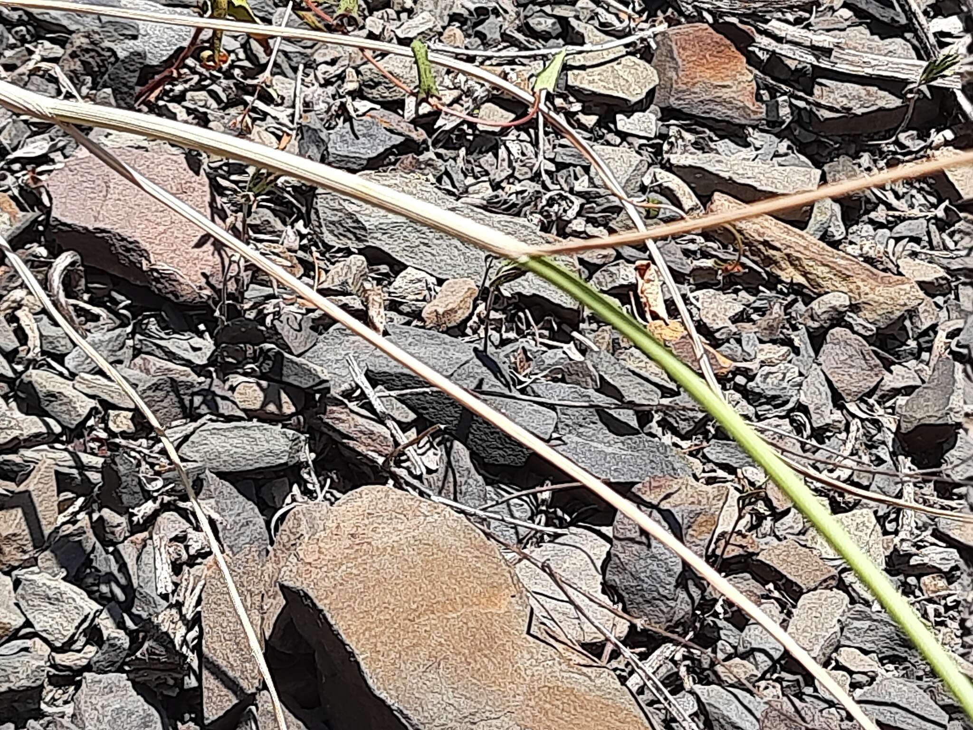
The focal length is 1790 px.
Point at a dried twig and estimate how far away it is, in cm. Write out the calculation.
Location: (548, 50)
Edges: (429, 48), (662, 28)
Size in pixels = √((662 - 429)² + (48 - 28)²) = 234 px
Real size ≈ 6.7 cm
Depth = focal length × real size / size in pixels = 1790 × 6.7 / 234 = 51.3 cm
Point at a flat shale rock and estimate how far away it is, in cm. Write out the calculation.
Location: (416, 235)
Edges: (313, 208), (572, 300)
Size in pixels = √((572 - 313)² + (300 - 208)²) = 275 px
Real size ≈ 7.2 cm
Depth = focal length × real size / size in pixels = 1790 × 7.2 / 275 = 46.9 cm
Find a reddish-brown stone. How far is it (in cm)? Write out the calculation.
Location: (135, 222)
Edges: (53, 173), (219, 274)
Size in pixels = √((219 - 53)² + (274 - 173)²) = 194 px
Real size ≈ 4.9 cm
Depth = focal length × real size / size in pixels = 1790 × 4.9 / 194 = 45.2 cm
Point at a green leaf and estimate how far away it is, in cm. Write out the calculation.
Location: (424, 71)
Edges: (416, 38), (430, 97)
Size in pixels = √((430 - 416)² + (97 - 38)²) = 61 px
Real size ≈ 1.5 cm
Depth = focal length × real size / size in pixels = 1790 × 1.5 / 61 = 44.0 cm
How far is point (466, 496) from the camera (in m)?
0.434
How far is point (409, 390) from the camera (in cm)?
44.2
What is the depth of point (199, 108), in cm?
48.6
